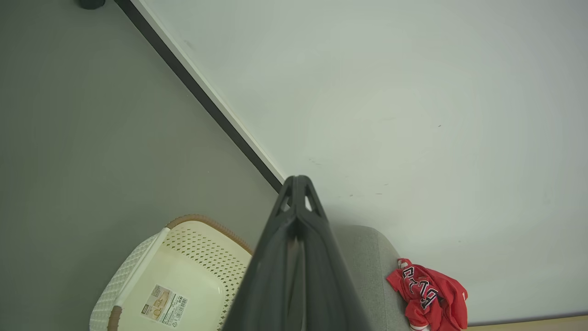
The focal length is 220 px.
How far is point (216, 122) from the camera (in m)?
0.706
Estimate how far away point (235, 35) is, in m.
0.543
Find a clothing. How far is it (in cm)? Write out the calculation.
Location: (430, 292)
Opposite edges: (400, 294), (467, 294)
Apparent size = 467 - 400 = 67 px
Real size: about 17.7 cm
Distance = focal length * real size / apparent size = 220 * 17.7 / 67 = 58.1 cm
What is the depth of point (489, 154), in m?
0.633
